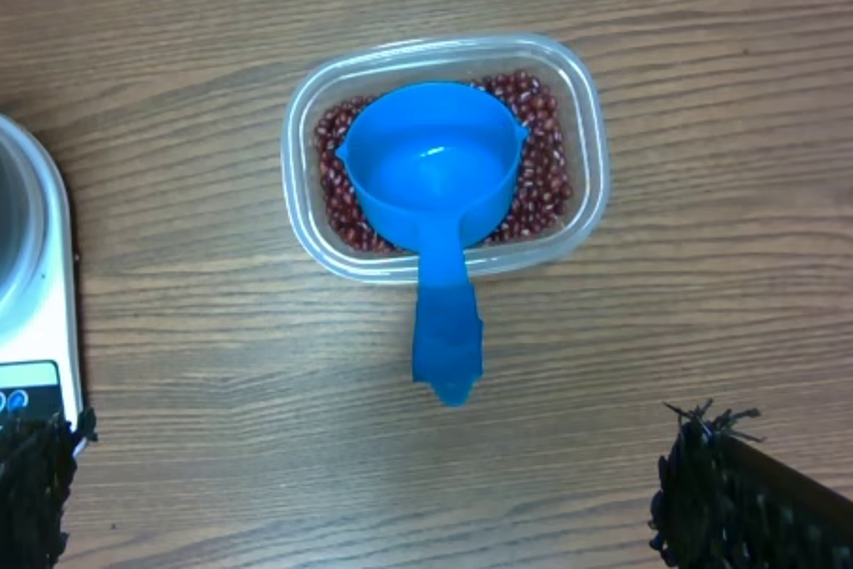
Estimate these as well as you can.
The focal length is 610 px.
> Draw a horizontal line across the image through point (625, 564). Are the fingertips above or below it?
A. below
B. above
B
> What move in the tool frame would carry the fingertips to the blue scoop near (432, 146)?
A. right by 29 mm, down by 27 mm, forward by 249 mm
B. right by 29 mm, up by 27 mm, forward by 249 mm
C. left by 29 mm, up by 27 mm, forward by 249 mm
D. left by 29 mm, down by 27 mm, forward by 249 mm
A
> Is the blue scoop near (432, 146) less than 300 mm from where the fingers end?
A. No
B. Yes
B
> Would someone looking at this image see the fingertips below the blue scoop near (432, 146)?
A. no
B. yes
B
